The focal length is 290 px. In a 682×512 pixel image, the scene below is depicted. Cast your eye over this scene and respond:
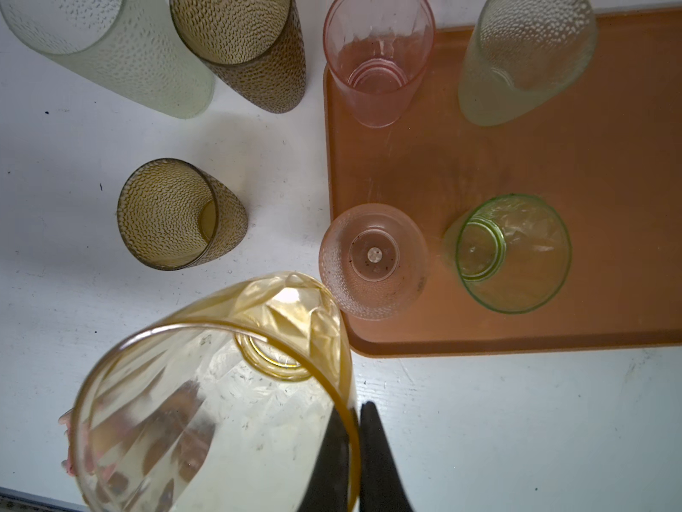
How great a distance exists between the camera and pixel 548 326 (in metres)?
0.26

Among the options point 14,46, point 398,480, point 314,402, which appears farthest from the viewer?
point 14,46

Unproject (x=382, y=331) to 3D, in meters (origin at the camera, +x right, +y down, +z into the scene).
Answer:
(0.040, 0.066, 0.271)

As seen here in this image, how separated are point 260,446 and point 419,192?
0.22 meters

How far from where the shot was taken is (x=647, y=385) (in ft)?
0.82

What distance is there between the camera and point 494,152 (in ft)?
0.83

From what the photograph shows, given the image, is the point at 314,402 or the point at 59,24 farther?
the point at 59,24

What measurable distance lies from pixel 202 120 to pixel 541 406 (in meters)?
0.41

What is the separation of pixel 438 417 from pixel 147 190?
310mm

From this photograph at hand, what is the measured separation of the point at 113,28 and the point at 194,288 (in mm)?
195

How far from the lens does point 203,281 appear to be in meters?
0.29

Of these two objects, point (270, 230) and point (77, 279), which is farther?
point (77, 279)

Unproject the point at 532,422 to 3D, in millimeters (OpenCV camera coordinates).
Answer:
(181, 146, 264)

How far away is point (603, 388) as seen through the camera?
0.26 meters

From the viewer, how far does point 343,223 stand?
0.20 meters

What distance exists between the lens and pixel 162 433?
0.11m

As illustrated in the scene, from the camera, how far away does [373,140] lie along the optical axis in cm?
26.3

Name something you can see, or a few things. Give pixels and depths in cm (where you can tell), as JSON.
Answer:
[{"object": "yellow glass", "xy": [212, 399]}, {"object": "tray", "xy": [633, 177], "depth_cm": 24.1}]
